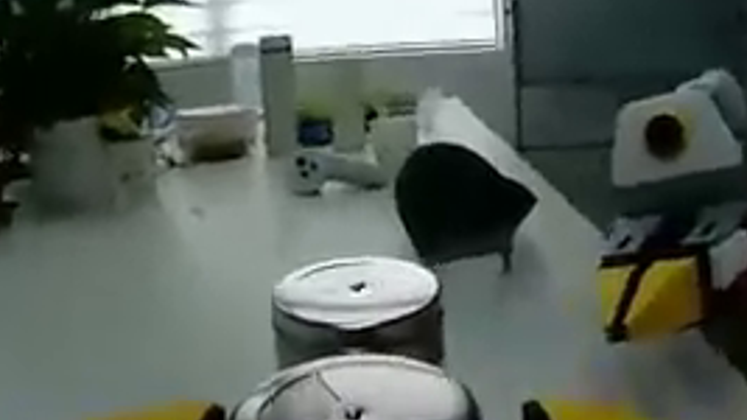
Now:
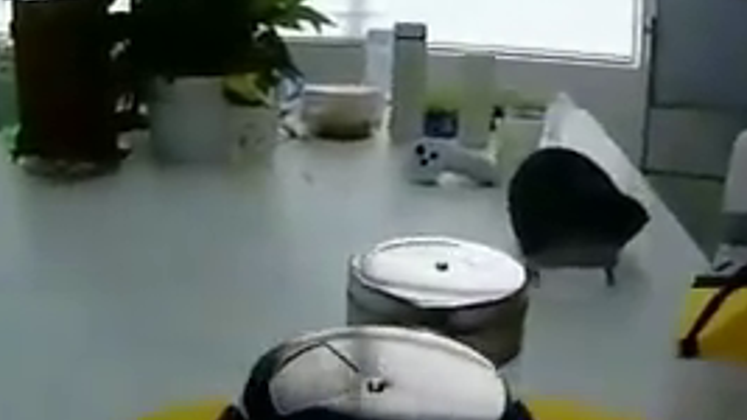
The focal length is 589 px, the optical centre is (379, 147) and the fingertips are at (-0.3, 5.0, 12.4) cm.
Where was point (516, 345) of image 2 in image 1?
[439, 350]
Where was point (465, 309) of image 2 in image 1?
[389, 324]
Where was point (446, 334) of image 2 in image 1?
[386, 351]
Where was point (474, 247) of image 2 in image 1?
[384, 262]
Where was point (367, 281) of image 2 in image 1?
[289, 310]
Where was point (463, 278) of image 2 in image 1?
[380, 295]
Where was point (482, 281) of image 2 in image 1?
[399, 294]
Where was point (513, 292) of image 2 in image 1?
[429, 301]
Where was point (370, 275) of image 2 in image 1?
[290, 304]
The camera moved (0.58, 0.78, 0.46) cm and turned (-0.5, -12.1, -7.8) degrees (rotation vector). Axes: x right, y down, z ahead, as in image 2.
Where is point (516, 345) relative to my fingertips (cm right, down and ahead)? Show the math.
Same point in image 1: (439, 350)
Lens distortion: too large to triangulate
Estimated depth ≈ 16.3 cm
Right of the camera ≈ 4.0 cm
Down from the camera ≈ 5.8 cm
Offset = (right, down, depth) - fingertips = (4.0, 5.8, 16.3) - (-0.3, 5.0, 12.4) = (4.3, 0.8, 3.9) cm
Between the fingers? no
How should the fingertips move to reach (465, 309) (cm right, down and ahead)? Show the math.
Same point in image 1: (389, 324)
Lens distortion: too large to triangulate
Estimated depth ≈ 15.2 cm
Right of the camera = (x - centre x) × depth / focal length = (465 - 379) × 15.2 / 589 = 2.2 cm
Down from the camera = (y - centre y) × depth / focal length = (309 - 147) × 15.2 / 589 = 4.2 cm
Offset = (right, down, depth) - fingertips = (2.2, 4.2, 15.2) - (-0.3, 5.0, 12.4) = (2.5, -0.8, 2.8) cm
Between the fingers? no
